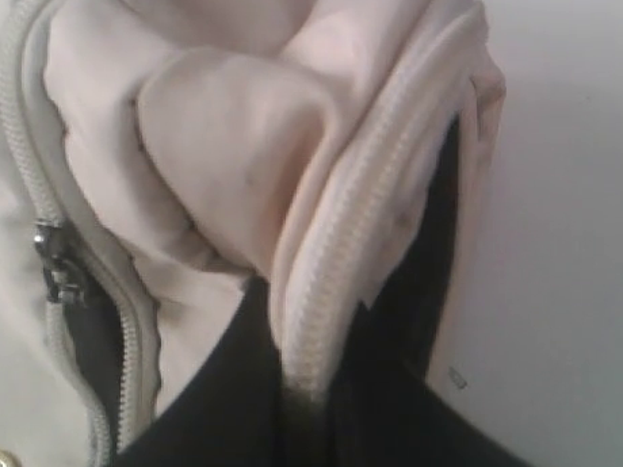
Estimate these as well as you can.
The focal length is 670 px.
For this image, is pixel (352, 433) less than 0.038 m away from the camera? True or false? false
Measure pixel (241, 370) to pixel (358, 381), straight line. 1.5 cm
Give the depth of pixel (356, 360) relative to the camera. 8.9 cm
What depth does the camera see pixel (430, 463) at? 7.2 cm
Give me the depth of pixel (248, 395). 8.3 cm
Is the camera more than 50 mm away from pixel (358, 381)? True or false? true
